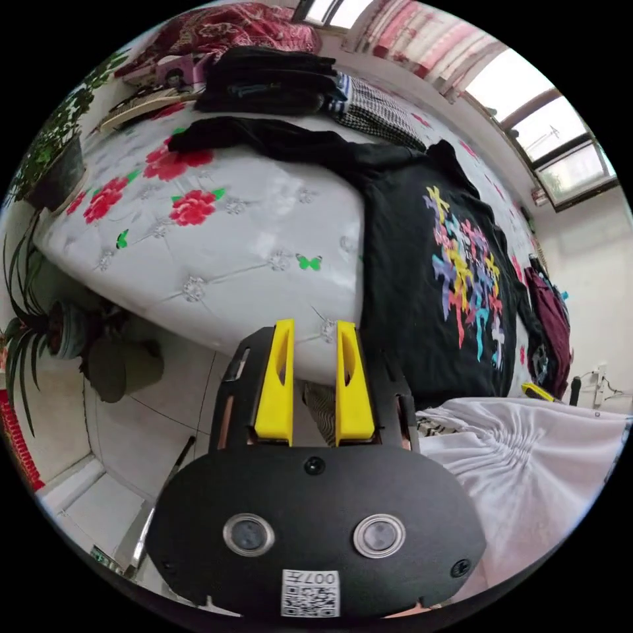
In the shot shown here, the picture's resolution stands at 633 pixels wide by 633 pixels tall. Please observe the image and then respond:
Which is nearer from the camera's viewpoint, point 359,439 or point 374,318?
point 359,439

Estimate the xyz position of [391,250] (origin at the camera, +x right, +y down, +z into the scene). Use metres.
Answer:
(0.118, -0.114, 0.274)

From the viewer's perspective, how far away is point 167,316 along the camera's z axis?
0.199m

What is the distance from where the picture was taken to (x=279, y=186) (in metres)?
0.255

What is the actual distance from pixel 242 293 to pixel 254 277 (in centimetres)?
2.6

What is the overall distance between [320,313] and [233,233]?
16.4 centimetres

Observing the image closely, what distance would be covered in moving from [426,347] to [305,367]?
192 mm

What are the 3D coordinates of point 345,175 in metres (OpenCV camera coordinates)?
(0.049, -0.273, 0.281)

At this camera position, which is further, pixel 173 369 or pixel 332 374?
pixel 173 369

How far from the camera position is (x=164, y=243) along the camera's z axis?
0.630 ft

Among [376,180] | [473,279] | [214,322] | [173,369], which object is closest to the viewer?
[214,322]

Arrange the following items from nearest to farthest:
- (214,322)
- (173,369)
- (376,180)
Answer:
(214,322)
(376,180)
(173,369)

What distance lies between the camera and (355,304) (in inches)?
10.09

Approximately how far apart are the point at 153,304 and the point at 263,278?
160mm

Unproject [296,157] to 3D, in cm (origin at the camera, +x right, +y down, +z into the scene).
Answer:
(-3.9, -28.0, 24.3)

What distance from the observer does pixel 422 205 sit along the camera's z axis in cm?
31.9

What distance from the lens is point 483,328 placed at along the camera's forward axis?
333 millimetres

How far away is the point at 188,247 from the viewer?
0.202 meters

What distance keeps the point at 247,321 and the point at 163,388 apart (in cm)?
106.6

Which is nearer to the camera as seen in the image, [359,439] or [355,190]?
[359,439]

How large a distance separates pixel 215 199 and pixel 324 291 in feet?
0.735

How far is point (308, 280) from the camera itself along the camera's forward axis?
24.3 centimetres

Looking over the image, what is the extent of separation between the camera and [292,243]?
0.246 meters
